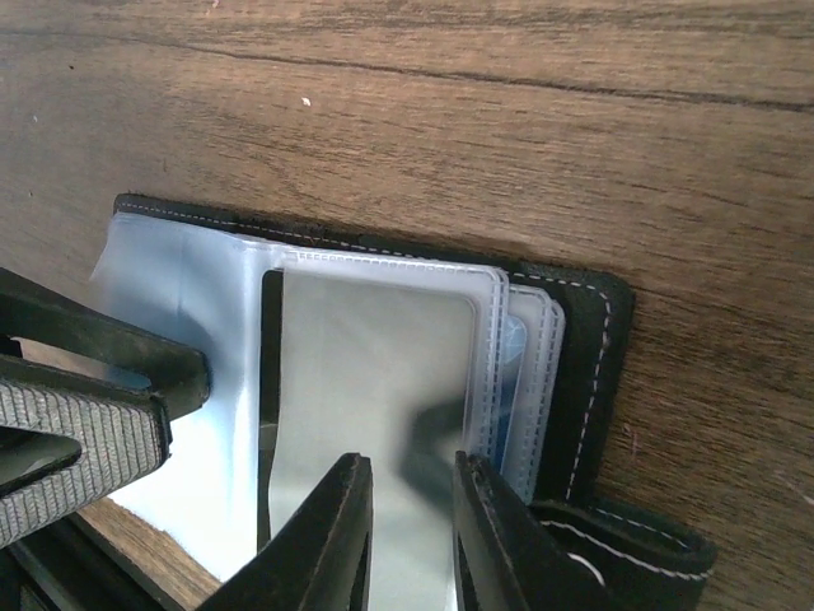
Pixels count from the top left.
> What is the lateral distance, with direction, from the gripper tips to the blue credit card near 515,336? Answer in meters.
right: 0.019
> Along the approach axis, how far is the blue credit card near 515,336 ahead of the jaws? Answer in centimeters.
0.9
